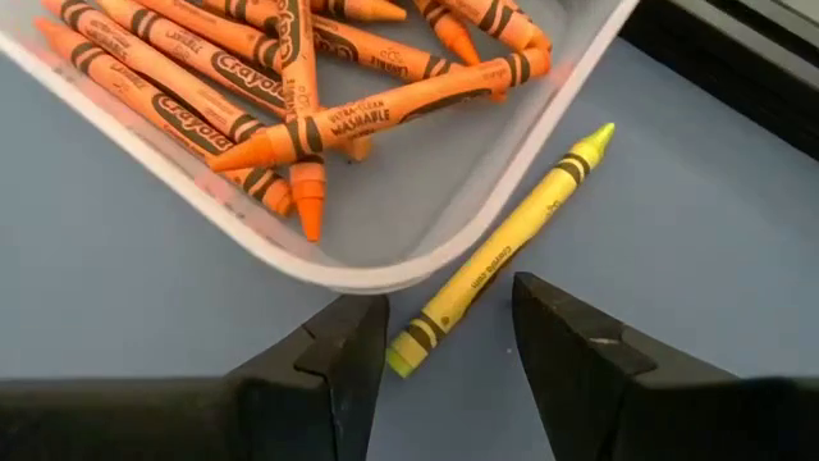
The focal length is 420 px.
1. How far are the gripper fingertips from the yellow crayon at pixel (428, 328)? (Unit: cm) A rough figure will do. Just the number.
1
